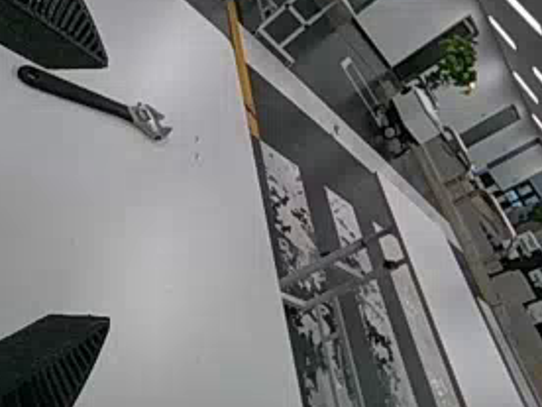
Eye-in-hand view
Input: What's the camera's distance to the surface at 525,67 (meters)?
Output: 7.39
Input: Now determine: the surface at 48,205 or the surface at 358,185, which is farther from the camera?
Output: surface at 358,185
Input: What's the depth to the surface at 454,286 (meters)?
Output: 1.47
Input: Of the surface at 423,240 and the surface at 336,362, which is a longer way from the camera?
Output: surface at 336,362
